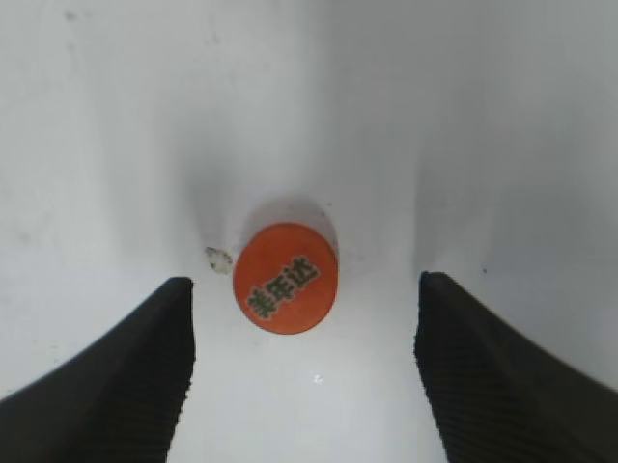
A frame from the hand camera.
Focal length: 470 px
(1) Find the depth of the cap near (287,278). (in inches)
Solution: 4.9 inches
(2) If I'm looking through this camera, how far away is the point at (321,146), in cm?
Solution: 12.8 centimetres
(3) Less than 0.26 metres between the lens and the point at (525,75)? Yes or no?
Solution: yes
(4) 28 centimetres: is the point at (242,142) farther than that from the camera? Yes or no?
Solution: no
